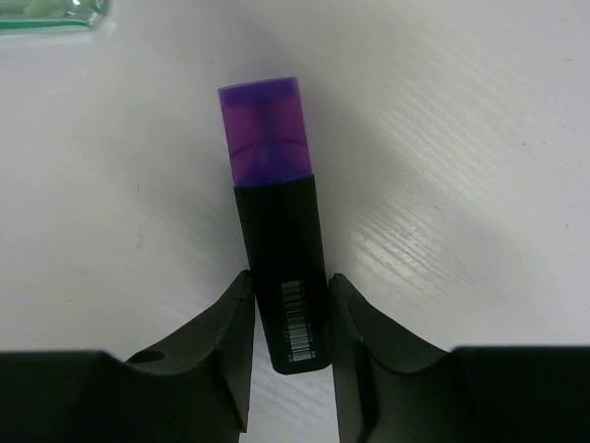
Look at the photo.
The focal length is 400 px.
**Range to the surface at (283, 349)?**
0.145 m

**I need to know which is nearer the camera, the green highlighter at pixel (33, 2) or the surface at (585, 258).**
the green highlighter at pixel (33, 2)

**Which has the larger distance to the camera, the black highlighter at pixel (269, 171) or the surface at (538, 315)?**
the surface at (538, 315)

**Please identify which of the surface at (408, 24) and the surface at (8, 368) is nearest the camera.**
the surface at (8, 368)

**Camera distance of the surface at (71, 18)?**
0.126 m

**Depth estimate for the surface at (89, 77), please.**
0.133 m

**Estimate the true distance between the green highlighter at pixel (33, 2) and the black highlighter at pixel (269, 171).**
0.088 m

